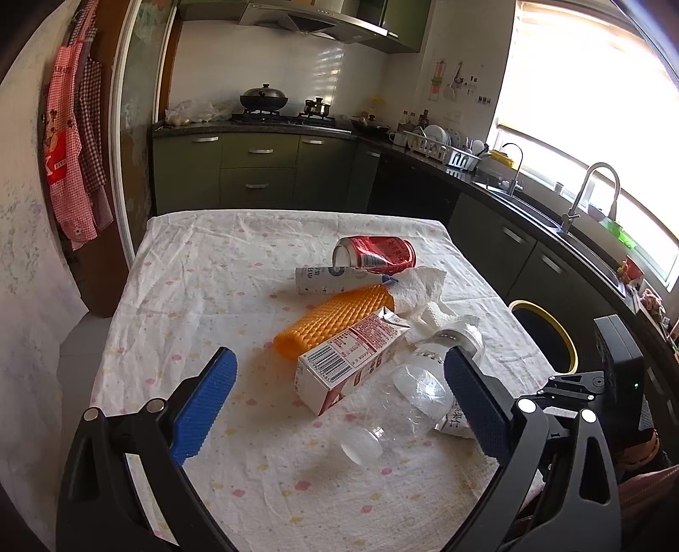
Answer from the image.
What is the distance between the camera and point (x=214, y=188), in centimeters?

Around 133.9cm.

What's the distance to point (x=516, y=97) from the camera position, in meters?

Roughly 1.015m from the viewpoint.

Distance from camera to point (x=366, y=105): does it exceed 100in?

no

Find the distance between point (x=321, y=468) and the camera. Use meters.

The depth is 0.169m.

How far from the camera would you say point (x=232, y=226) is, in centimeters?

Its depth is about 40.0cm.

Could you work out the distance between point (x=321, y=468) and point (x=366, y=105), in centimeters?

237.5cm

